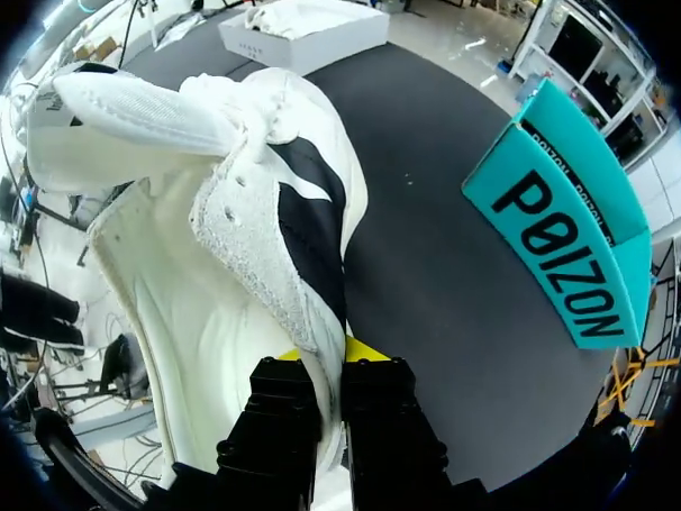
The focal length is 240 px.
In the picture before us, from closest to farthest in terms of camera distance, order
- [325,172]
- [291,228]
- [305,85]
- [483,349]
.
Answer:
[291,228], [325,172], [305,85], [483,349]

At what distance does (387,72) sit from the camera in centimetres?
39.2

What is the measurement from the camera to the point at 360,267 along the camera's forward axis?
29.6 centimetres

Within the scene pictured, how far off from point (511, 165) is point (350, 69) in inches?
15.46

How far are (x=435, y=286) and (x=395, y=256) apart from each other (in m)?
0.067

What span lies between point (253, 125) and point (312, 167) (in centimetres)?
3.5

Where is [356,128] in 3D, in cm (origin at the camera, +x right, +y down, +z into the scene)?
(2.8, -20.7, 35.0)

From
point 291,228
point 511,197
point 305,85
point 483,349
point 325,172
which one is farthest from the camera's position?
point 483,349

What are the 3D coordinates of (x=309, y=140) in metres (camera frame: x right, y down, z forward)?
(-0.016, -0.060, 0.114)

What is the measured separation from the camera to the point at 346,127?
35.1 cm

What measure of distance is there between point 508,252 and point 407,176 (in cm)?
19.5

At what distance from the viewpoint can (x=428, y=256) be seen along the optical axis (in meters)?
0.298

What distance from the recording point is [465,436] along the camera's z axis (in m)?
0.234

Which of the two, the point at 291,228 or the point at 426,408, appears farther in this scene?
the point at 426,408

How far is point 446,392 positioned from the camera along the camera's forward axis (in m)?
0.254

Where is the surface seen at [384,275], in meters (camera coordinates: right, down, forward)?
(0.055, 0.025, 0.293)

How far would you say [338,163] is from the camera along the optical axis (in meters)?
0.128

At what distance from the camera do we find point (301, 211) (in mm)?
91

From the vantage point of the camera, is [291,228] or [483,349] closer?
[291,228]

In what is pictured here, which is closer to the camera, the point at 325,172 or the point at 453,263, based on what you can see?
the point at 325,172

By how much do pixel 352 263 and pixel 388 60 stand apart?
48.6 cm

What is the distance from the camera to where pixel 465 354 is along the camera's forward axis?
26.5 centimetres
